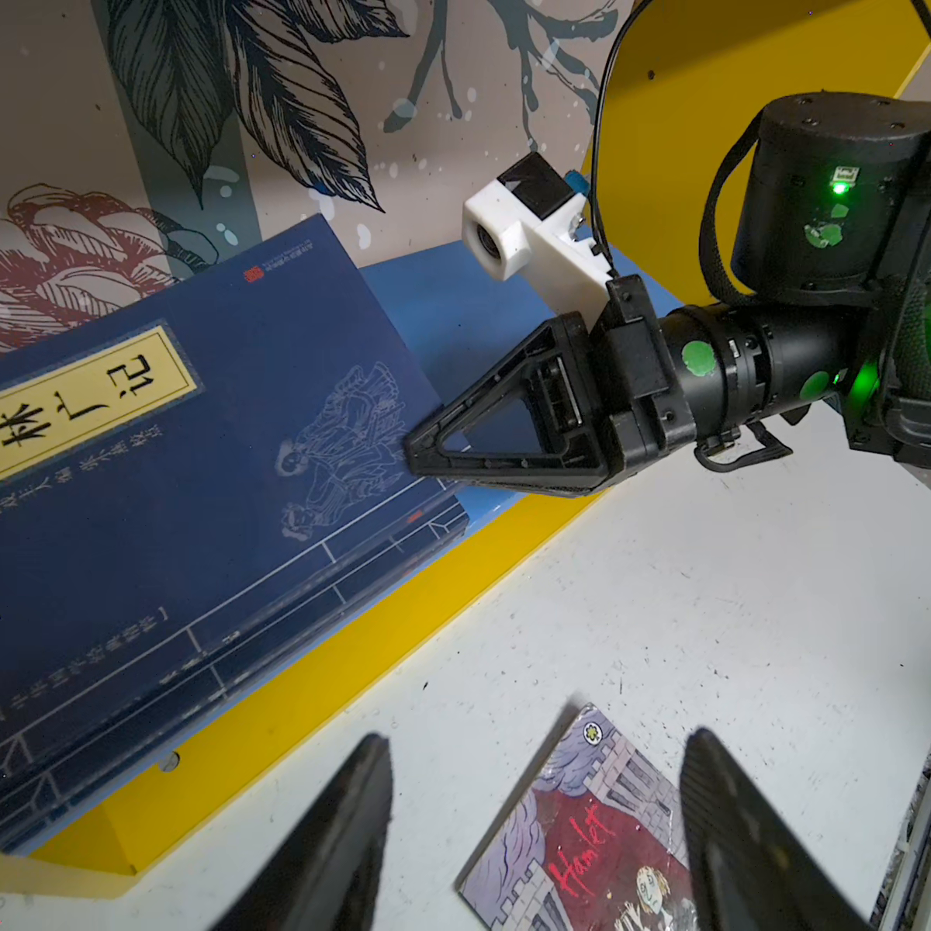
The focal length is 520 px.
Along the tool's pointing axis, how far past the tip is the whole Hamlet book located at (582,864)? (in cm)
approximately 11.9cm
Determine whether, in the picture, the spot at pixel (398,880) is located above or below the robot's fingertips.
below
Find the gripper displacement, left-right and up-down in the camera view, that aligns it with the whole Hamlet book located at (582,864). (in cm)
right: 3.1cm; down: 26.5cm
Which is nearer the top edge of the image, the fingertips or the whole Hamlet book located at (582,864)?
the fingertips
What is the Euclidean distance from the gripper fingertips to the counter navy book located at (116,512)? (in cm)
approximately 18.1cm
